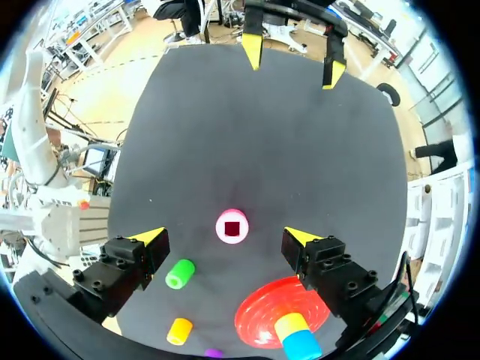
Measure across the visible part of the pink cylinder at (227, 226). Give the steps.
Actual size ≈ 3.4 cm
Opposite edges: (216, 226), (248, 226)
Apparent size = 248 - 216 = 32 px
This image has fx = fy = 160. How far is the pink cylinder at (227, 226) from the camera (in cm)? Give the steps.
Depth = focal length · actual size / apparent size = 160 · 3.4 / 32 = 17.0 cm
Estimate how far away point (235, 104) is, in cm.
24.9
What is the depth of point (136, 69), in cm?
127.1
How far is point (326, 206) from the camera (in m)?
0.210
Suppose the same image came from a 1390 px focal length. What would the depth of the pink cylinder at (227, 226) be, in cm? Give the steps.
Depth = focal length · actual size / apparent size = 1390 · 3.4 / 32 = 147.7 cm
